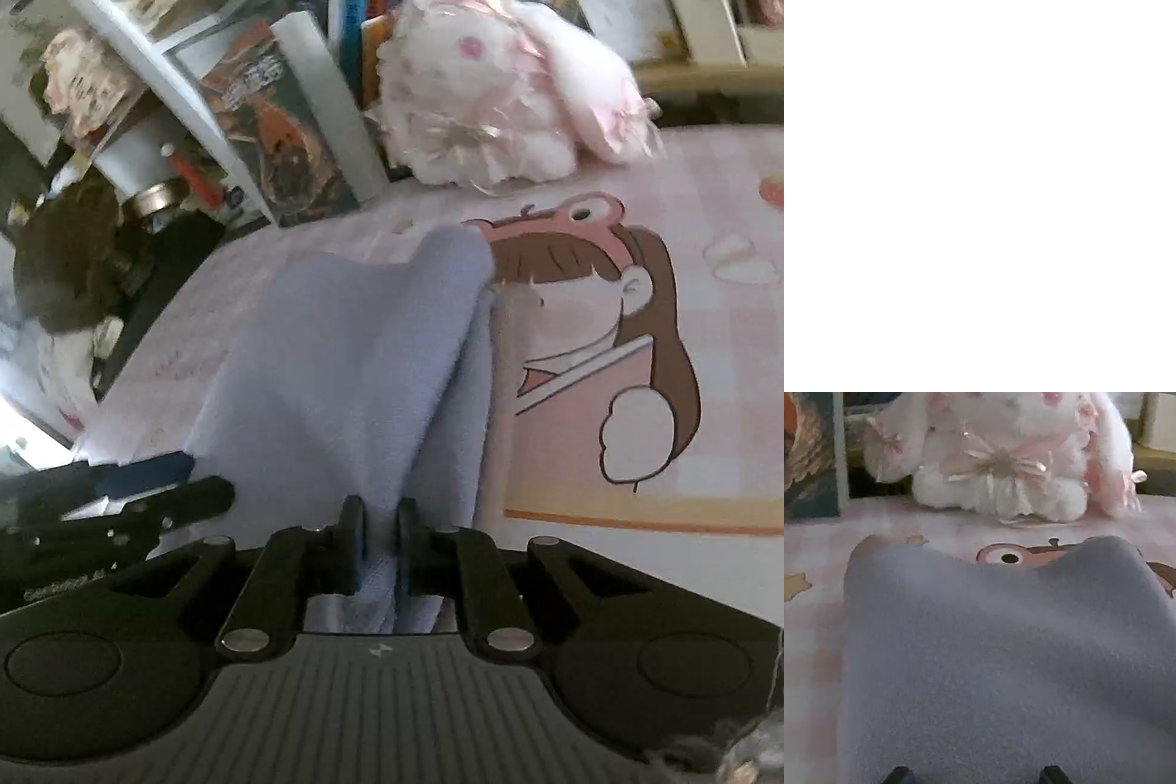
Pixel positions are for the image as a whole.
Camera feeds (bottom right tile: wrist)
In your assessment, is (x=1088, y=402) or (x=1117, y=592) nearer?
(x=1117, y=592)

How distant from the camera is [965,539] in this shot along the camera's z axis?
388mm

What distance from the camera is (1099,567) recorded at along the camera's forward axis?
248mm

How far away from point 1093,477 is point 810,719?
12.08 inches

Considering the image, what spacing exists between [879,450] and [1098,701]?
1.092ft

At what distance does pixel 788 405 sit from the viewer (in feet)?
1.215

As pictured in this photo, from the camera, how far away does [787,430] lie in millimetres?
379

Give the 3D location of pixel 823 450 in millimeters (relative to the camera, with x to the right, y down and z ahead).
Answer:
(-135, -124, 387)

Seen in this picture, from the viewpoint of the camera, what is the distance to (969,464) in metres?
0.395

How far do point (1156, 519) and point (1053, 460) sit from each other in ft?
0.431

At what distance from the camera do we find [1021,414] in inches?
14.47

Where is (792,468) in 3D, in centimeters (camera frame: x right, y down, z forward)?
(-16.7, -11.3, 39.2)

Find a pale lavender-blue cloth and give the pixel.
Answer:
(1001, 673)

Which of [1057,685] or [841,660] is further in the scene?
[841,660]

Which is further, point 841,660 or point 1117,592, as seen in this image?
point 841,660

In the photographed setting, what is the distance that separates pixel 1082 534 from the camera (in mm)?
404

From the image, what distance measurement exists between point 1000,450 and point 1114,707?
0.868 ft

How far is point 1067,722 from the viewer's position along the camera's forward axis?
172 millimetres
